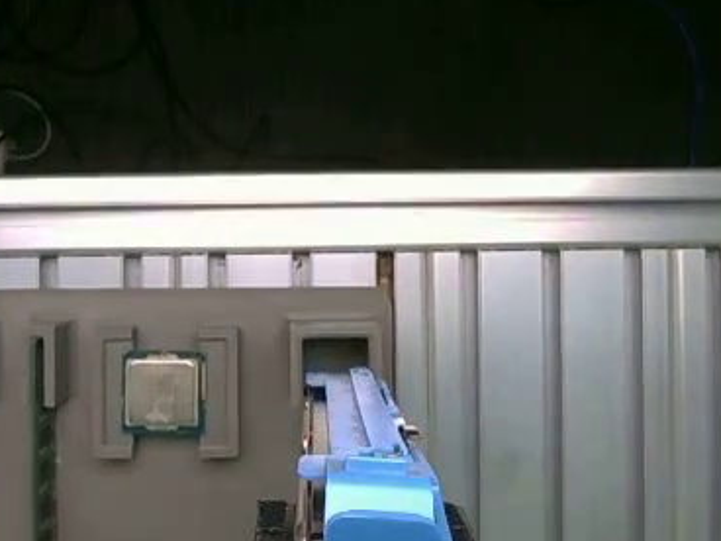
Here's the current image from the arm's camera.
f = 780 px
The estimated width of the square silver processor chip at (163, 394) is 0.037 m.
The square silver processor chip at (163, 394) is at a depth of 0.347 m.
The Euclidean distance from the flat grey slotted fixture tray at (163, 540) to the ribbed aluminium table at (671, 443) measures 0.246 m.
